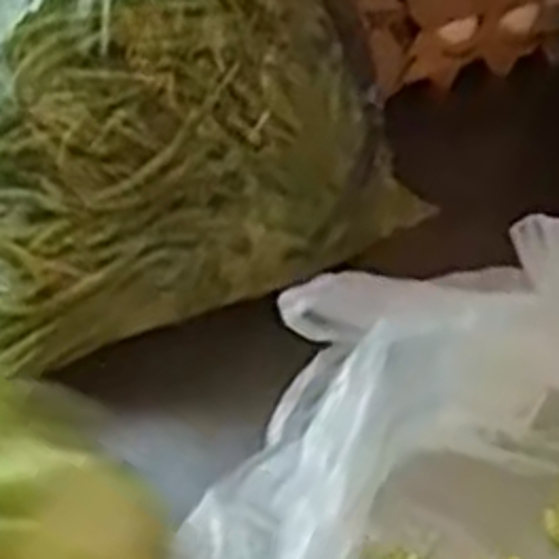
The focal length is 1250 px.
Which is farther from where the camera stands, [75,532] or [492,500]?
[492,500]

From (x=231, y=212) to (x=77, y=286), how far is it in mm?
89

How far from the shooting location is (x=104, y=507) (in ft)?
1.132

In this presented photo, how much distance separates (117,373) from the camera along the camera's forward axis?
68.6 centimetres

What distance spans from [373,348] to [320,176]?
21.0 cm

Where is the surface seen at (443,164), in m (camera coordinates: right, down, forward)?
(0.126, -0.089, 0.975)

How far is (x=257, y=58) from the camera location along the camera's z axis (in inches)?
25.45

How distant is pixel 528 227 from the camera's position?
62.3 centimetres

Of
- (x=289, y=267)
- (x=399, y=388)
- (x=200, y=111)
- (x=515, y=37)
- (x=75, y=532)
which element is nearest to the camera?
(x=75, y=532)

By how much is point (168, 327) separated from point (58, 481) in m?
0.335

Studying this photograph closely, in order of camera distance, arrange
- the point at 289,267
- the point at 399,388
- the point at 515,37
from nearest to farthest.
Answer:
the point at 399,388, the point at 289,267, the point at 515,37

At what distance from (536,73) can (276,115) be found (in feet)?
1.163

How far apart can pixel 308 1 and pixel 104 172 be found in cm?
14.4

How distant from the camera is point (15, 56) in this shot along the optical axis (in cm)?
62.4

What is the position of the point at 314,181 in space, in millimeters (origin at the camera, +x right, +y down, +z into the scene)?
(18, -53, 673)

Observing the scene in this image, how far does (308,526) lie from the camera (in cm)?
45.8

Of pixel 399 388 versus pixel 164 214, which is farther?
pixel 164 214

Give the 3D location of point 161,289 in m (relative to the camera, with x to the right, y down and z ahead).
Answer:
(-0.062, 0.005, 0.657)

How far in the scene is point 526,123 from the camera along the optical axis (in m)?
0.958

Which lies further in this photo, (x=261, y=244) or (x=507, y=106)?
(x=507, y=106)

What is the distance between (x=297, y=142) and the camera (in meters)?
0.658

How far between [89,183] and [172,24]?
0.091 meters

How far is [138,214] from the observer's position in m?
0.639
